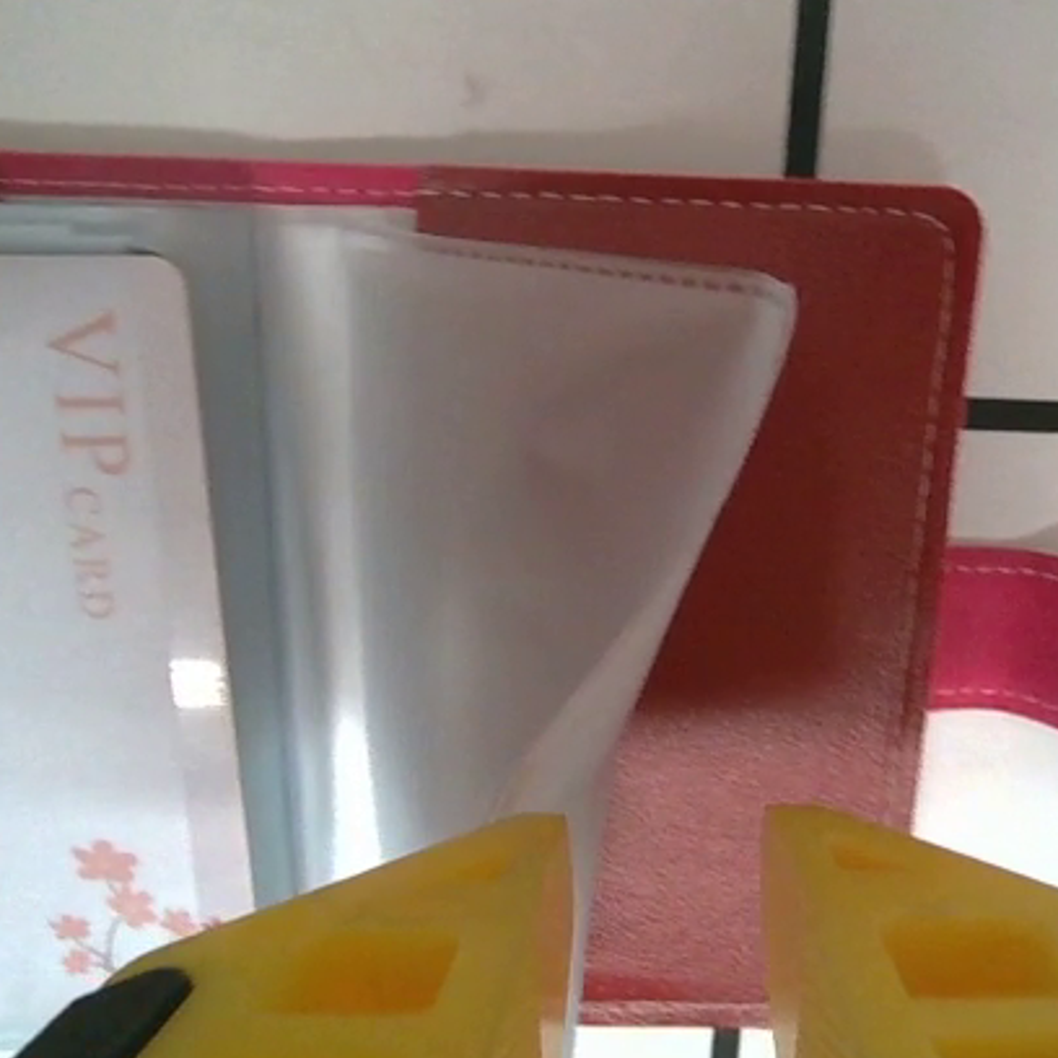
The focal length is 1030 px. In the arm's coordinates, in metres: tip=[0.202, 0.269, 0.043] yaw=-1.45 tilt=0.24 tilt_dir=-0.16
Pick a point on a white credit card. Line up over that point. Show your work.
White credit card: at (32, 802)
Where the gripper would land: (649, 734)
Error right in the picture: about -0.068 m
Error up in the picture: about -0.001 m
Picture right, in the arm's axes = (cos(yaw), sin(yaw)) = (cos(-1.45), sin(-1.45)) = (0.121, -0.993)
Picture up, in the arm's axes = (-sin(yaw), cos(yaw)) = (0.993, 0.121)
Move = error right * picture right + error up * picture up = -0.068 * (0.121, -0.993) + (-0.001) * (0.993, 0.121) = (-0.009, 0.067) m
New position = tip + move = (0.202, 0.269) + (-0.009, 0.067) = (0.193, 0.336) m
Distance to move = sqrt((-0.009)^2 + 0.067^2) = 0.068 m
Lined up before moving (within 0.02 m)? 0.068 >= 0.02, so no
